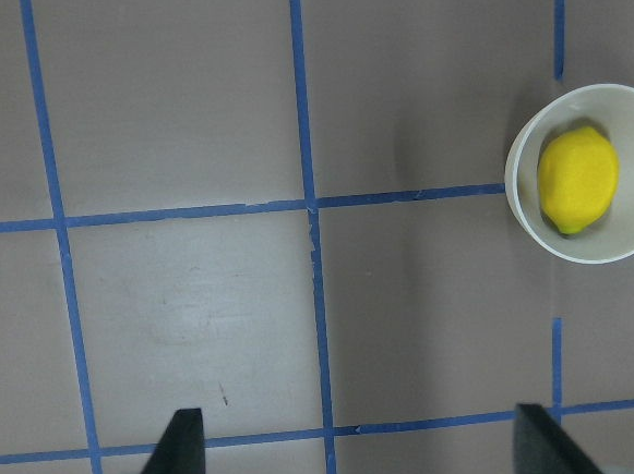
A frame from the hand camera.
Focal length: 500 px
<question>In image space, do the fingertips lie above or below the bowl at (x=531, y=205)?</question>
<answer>below</answer>
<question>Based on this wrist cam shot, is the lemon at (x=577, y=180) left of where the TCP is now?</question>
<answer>no</answer>
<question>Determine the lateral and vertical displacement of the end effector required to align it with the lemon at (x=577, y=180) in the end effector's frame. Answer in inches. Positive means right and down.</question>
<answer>[8.5, -3.0]</answer>
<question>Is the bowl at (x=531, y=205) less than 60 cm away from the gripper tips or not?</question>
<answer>yes</answer>
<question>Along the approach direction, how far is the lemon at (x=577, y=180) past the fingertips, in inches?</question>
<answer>11.3</answer>
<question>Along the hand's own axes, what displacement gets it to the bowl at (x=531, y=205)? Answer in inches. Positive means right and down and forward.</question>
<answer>[7.8, -2.0, 13.4]</answer>
